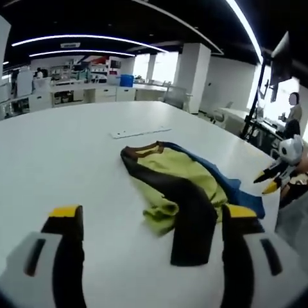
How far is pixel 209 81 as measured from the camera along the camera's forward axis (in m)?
4.448

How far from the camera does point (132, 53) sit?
18.215 feet

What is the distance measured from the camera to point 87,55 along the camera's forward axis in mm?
4615

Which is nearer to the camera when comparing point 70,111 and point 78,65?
point 70,111

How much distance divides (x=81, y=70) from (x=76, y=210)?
6297 mm

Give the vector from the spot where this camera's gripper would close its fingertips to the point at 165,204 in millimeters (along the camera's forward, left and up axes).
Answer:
(89, -24, -36)

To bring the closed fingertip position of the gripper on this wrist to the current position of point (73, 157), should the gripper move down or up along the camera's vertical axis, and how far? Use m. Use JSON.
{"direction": "up", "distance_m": 0.036}

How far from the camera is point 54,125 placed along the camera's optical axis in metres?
0.499

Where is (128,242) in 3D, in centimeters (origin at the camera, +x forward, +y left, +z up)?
(18.7, 4.2, -14.7)

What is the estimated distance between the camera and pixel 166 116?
2.726 ft

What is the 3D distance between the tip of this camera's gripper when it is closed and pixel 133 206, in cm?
14.5

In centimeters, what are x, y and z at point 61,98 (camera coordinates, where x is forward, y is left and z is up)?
(342.4, 306.2, 182.0)

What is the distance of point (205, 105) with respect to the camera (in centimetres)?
488.0

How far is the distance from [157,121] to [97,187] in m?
0.527

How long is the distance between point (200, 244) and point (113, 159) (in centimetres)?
30.6

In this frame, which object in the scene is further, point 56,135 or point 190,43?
point 190,43

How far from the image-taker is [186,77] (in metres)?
3.930

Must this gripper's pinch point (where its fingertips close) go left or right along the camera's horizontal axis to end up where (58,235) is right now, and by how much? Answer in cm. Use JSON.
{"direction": "left", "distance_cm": 5.6}

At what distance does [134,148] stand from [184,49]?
490.9 centimetres

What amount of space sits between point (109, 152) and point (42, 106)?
1.985 meters

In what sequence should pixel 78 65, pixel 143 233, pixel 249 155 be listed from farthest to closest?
1. pixel 78 65
2. pixel 249 155
3. pixel 143 233

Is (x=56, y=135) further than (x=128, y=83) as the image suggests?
No

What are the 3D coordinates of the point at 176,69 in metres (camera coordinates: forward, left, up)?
(4.585, -0.921, 3.347)

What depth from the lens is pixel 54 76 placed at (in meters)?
3.798

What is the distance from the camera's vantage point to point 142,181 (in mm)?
296

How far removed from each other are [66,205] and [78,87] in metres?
2.427

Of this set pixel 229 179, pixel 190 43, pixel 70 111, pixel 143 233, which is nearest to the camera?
pixel 143 233
